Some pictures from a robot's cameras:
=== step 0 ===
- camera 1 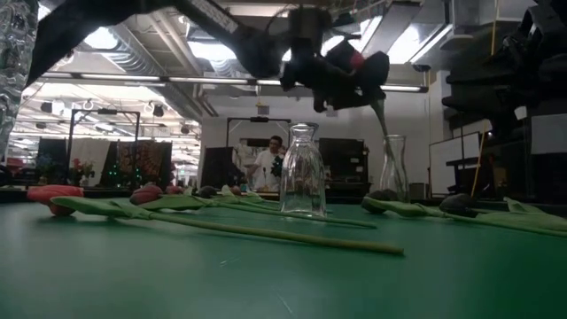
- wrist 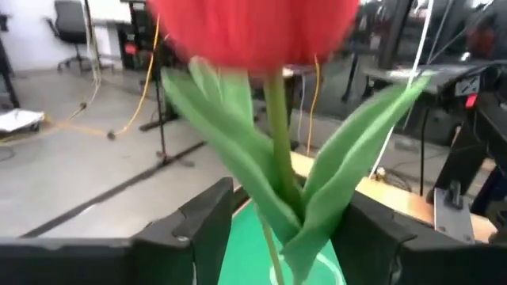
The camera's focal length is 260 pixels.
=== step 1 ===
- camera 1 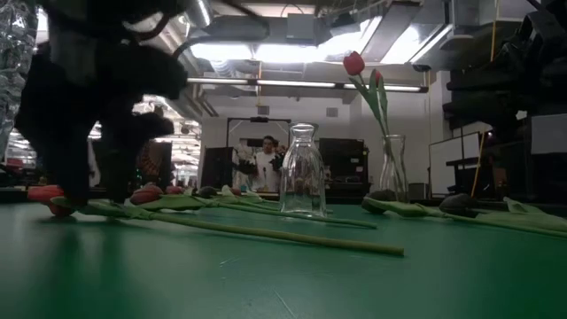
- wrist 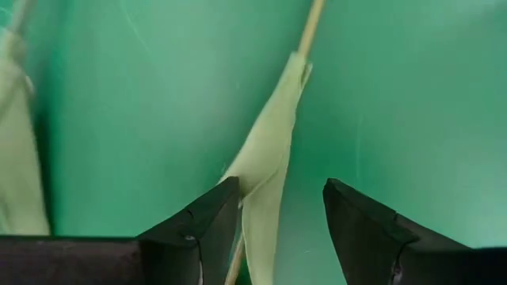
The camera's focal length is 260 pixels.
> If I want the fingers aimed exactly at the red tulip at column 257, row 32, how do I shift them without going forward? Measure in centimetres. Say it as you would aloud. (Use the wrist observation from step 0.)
Left by one centimetre, up by six centimetres.
